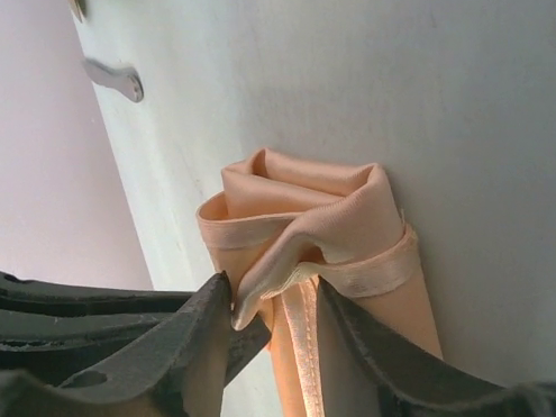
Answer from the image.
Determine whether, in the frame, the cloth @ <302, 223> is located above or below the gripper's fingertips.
above
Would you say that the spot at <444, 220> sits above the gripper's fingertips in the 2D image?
yes
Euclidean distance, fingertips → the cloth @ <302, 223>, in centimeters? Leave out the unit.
3.9
